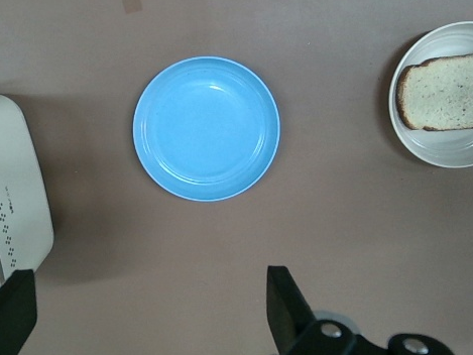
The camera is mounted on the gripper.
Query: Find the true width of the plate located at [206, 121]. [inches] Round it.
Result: about 8 in
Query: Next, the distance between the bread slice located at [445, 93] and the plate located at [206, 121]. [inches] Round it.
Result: about 13 in
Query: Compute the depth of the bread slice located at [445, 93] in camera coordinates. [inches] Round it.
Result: about 21 in
